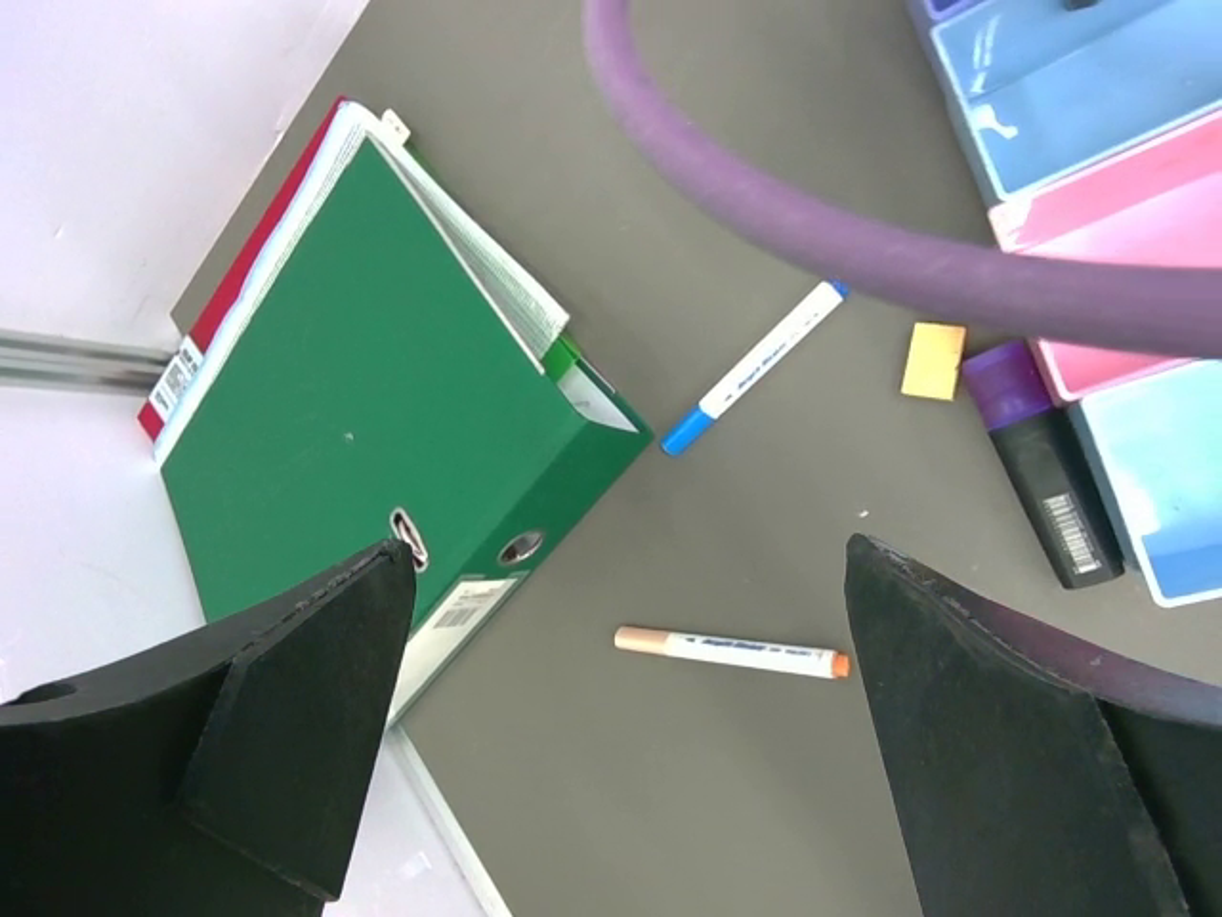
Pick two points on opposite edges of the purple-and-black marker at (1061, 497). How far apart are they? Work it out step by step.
Real span ≈ 10.7 cm
Edges: (992, 348), (1101, 581)
Span in the image = √((1101 - 992)² + (581 - 348)²) = 257 px
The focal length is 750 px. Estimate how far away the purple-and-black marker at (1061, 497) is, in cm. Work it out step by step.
Distance from the camera = focal length × real span / span in the image = 750 × 10.7 / 257 = 31.2 cm
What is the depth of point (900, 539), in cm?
34.7
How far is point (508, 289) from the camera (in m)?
0.425
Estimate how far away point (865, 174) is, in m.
0.356
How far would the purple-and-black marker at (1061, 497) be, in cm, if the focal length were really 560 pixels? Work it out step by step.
Distance from the camera = focal length × real span / span in the image = 560 × 10.7 / 257 = 23.3 cm
